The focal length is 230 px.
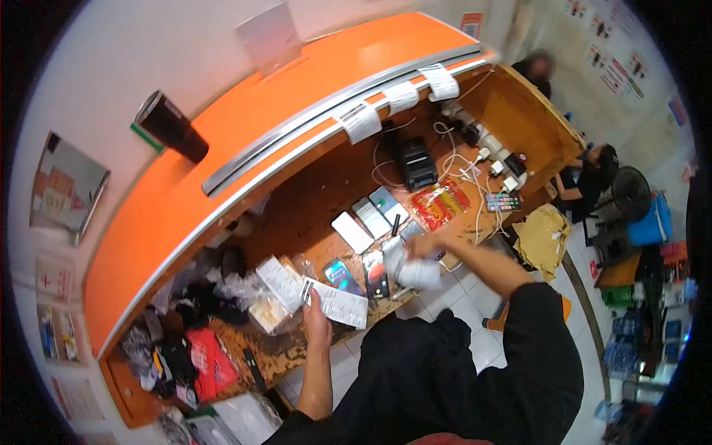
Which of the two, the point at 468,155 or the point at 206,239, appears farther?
the point at 468,155

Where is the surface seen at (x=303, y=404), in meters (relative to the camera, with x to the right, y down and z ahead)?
(-0.115, 0.385, 0.374)

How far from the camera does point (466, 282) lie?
4.667 feet

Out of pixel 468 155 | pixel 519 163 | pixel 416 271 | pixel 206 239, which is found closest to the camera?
pixel 206 239

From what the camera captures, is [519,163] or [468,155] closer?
[519,163]

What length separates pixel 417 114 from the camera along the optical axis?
0.86 meters

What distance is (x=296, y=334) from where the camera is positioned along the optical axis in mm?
749

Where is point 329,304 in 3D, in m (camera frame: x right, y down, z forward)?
(-0.064, 0.182, 0.517)

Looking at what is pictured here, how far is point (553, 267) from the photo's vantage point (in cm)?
91.8

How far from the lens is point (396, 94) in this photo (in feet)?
1.46

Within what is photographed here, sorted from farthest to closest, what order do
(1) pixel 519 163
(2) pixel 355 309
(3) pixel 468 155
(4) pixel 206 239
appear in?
(3) pixel 468 155, (1) pixel 519 163, (2) pixel 355 309, (4) pixel 206 239

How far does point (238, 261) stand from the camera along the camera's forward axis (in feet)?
2.66

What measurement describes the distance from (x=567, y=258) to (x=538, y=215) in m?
0.89

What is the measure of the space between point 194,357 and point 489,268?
1.15m

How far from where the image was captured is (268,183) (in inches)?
17.56

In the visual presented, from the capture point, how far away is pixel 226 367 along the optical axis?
694 millimetres

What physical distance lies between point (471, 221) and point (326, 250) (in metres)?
0.54

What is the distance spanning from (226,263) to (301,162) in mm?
594

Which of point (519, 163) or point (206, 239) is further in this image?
point (519, 163)

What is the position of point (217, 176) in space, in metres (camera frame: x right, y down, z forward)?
(-0.304, -0.113, 0.424)

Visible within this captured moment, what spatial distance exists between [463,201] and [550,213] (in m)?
0.78

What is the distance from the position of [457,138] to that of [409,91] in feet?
1.64

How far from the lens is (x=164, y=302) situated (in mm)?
570
